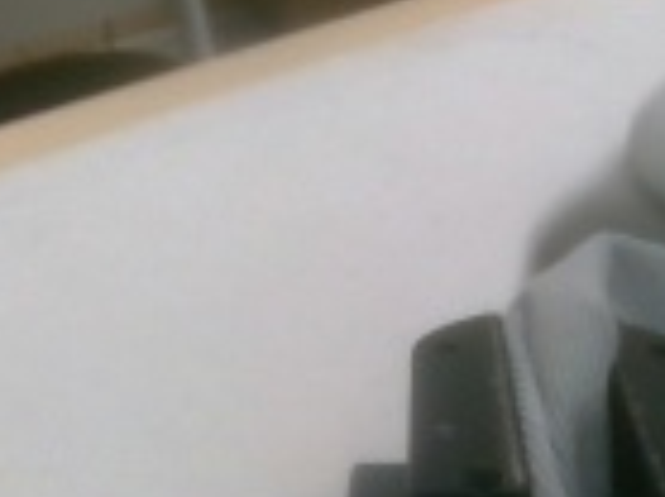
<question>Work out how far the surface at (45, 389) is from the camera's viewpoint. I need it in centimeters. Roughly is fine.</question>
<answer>25 cm.</answer>
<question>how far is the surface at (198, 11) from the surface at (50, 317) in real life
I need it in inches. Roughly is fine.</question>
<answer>62 in.</answer>
